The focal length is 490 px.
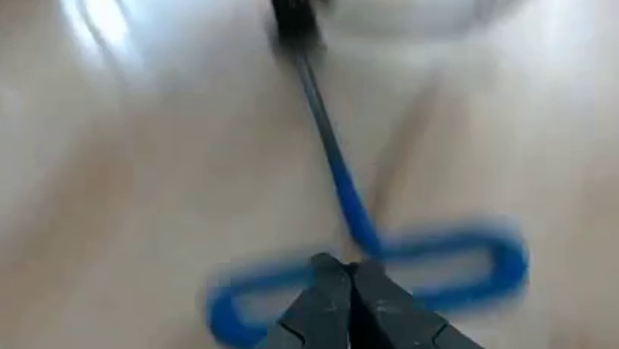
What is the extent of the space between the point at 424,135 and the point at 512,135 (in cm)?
3.4

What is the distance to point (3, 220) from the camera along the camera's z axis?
0.535 feet

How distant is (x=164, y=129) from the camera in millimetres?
188

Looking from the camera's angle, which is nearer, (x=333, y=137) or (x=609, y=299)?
(x=609, y=299)

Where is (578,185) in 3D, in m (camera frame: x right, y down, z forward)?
(0.095, 0.004, 0.174)

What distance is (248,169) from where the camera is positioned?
0.17 metres

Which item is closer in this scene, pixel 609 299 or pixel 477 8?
pixel 609 299

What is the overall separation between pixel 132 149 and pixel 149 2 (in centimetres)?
9.5

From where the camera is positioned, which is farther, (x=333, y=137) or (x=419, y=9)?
(x=419, y=9)

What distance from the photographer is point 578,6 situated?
24.0 cm

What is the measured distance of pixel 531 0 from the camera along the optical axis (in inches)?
9.55

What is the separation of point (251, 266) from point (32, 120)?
111mm

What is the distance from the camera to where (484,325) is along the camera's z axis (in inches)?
5.50

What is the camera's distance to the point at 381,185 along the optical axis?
0.17 meters

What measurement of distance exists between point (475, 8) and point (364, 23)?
0.06 meters

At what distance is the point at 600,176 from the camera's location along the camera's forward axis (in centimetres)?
17.6

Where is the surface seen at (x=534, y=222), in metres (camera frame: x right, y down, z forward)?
(0.075, 0.016, 0.163)

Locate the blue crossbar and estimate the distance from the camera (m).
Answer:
(455,260), 0.154 m
